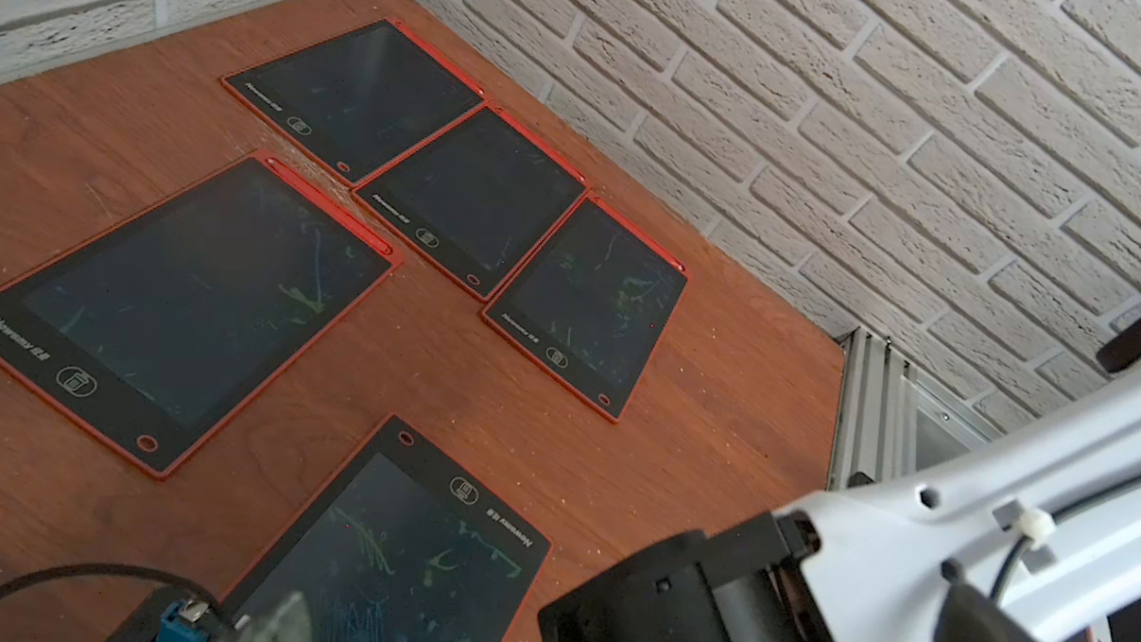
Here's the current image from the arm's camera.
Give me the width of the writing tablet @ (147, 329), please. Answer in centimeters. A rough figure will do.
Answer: 15 centimeters
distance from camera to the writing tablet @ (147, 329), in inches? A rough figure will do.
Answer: 16 inches
